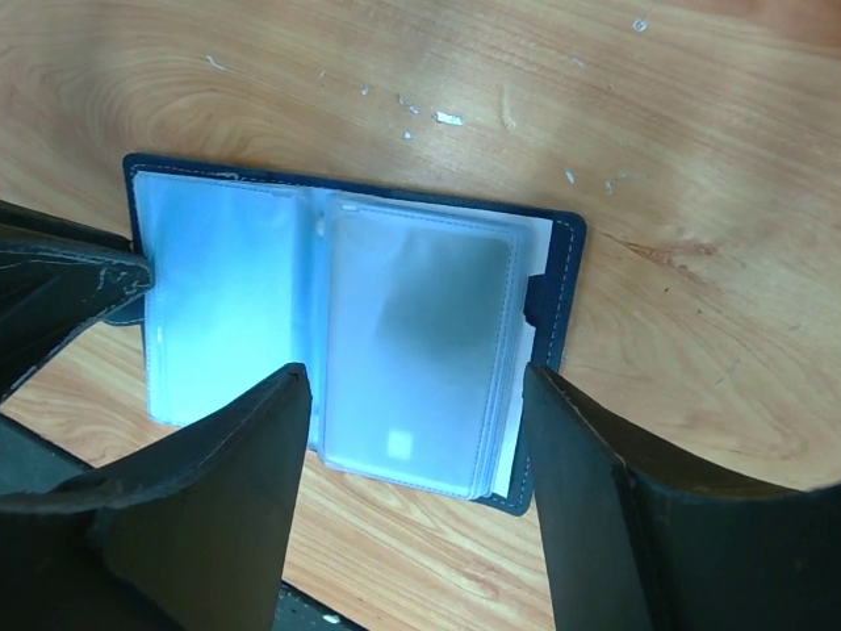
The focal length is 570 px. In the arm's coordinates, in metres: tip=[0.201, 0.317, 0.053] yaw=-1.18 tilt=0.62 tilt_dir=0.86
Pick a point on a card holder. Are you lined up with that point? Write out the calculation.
Card holder: at (340, 288)
Where the gripper would land if lowered straight down: (427, 339)
Error right in the image ~ -0.028 m
Error up in the image ~ 0.015 m
Image right, in the arm's axes = (cos(yaw), sin(yaw)) = (cos(-1.18), sin(-1.18)) = (0.381, -0.925)
Image up, in the arm's axes = (-sin(yaw), cos(yaw)) = (0.925, 0.381)
Move = error right * image right + error up * image up = -0.028 * (0.381, -0.925) + 0.015 * (0.925, 0.381) = (0.003, 0.032) m
Goal = tip + move = (0.201, 0.317) + (0.003, 0.032) = (0.204, 0.349) m
Length of the move = sqrt(0.003**2 + 0.032**2) = 0.032 m
Lined up (within 0.02 m)? 0.032 >= 0.02, so no
